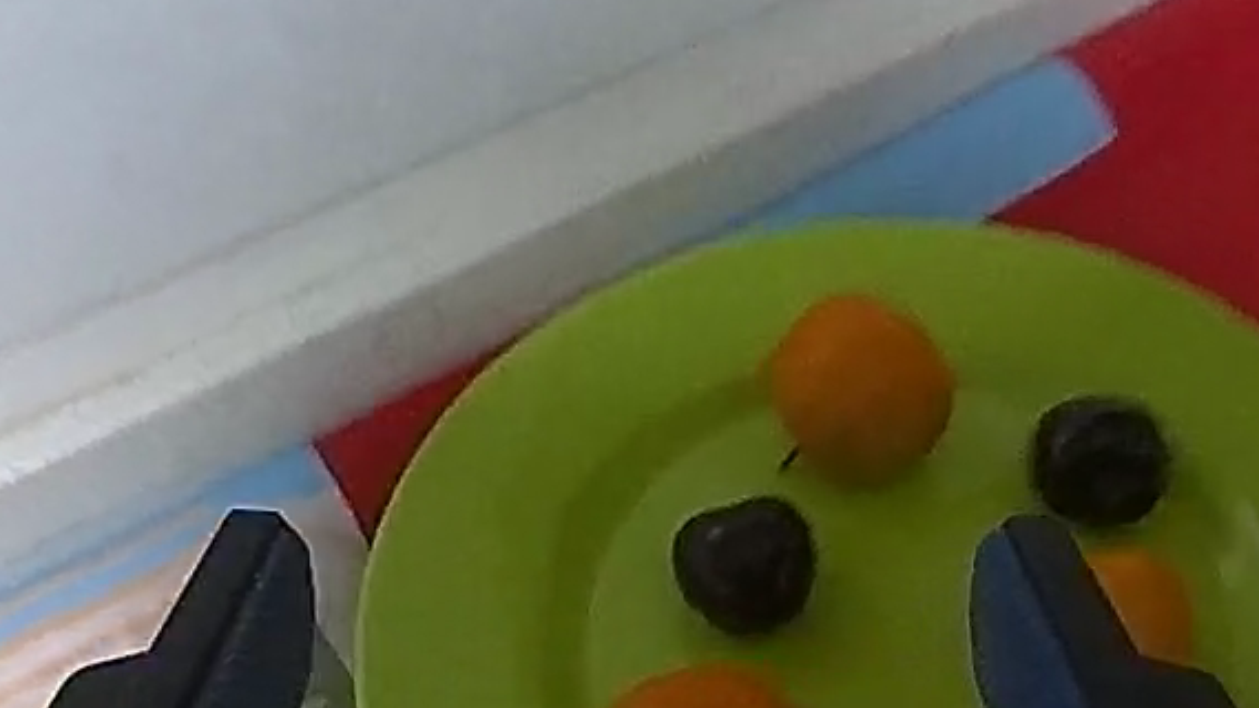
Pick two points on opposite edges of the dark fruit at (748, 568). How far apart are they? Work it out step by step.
True size ~ 2.8 cm
Opposite edges: (679, 587), (816, 551)
Size in pixels = sqrt((816 - 679)**2 + (587 - 551)**2) = 142 px
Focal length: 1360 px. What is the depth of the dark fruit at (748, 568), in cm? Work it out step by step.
Distance from the camera = focal length * true size / size in pixels = 1360 * 2.8 / 142 = 26.8 cm
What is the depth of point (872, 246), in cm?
33.4
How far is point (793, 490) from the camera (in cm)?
29.3
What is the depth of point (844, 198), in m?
0.356
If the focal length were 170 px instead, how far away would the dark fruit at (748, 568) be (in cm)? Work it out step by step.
Distance from the camera = focal length * true size / size in pixels = 170 * 2.8 / 142 = 3.4 cm
